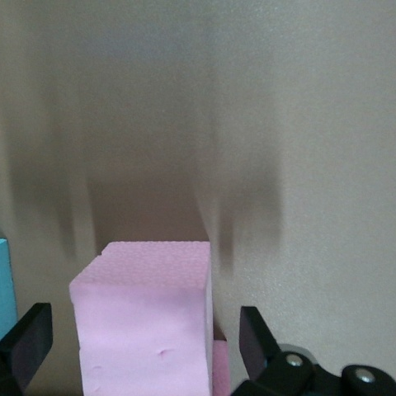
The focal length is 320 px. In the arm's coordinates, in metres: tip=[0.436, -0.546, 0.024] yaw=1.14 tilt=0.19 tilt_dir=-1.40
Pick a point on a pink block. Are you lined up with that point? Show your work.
Pink block: pixel (144, 317)
Going straight down, the gripper lands at: (146, 322)
Offset right in the image ≈ 0.007 m
Offset up in the image ≈ 0.022 m
Image right, in the arm's axes = (cos(yaw), sin(yaw)) = (cos(1.14), sin(1.14)) = (0.418, 0.909)
Image up, in the arm's axes = (-sin(yaw), cos(yaw)) = (-0.909, 0.418)
Move = offset right × image right + offset up × image up = 0.007 × (0.418, 0.909) + 0.022 × (-0.909, 0.418) = (-0.017, 0.016) m
Goal = tip + move = (0.436, -0.546) + (-0.017, 0.016) = (0.419, -0.530) m
Length of the move = √((-0.017)² + 0.016²) = 0.023 m
Lined up (within 0.02 m)? 0.023 ≥ 0.02, so no
